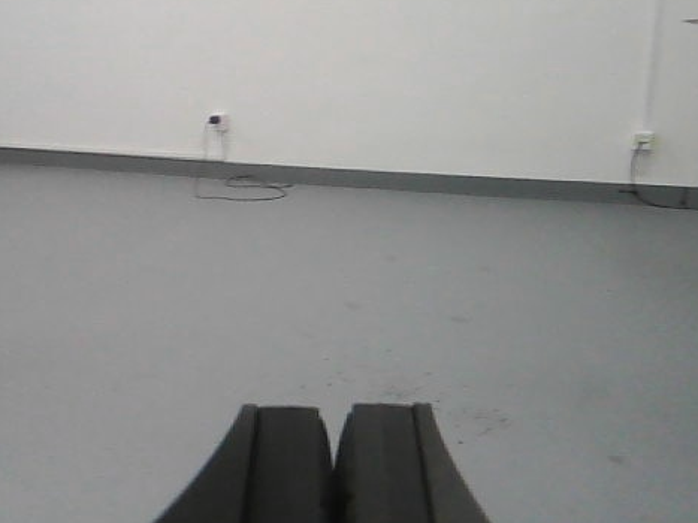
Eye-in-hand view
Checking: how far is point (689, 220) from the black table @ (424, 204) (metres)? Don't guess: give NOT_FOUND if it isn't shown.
NOT_FOUND
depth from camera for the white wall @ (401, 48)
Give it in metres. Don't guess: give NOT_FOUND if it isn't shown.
3.35 m
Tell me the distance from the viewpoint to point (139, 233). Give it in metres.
2.99 m
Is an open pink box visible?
no
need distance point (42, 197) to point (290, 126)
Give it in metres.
1.21 m
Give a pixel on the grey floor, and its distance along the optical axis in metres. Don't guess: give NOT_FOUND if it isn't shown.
(550, 301), 2.38 m
